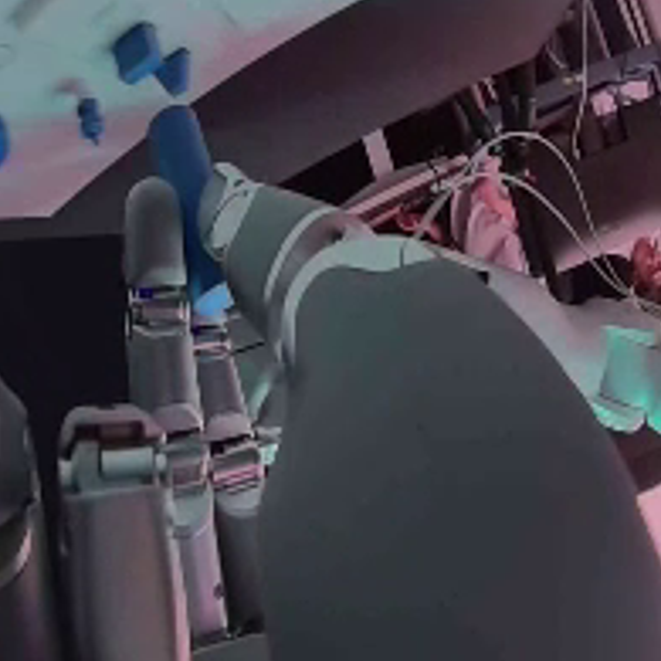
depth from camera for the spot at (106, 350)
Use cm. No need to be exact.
53 centimetres.
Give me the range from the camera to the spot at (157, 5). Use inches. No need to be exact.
Depth: 8 inches.
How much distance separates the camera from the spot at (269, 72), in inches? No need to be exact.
Depth: 14 inches.
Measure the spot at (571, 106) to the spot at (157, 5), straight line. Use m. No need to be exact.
Estimated: 1.51 metres.
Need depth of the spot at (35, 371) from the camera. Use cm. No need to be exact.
Around 41 centimetres.
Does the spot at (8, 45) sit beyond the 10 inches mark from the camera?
no
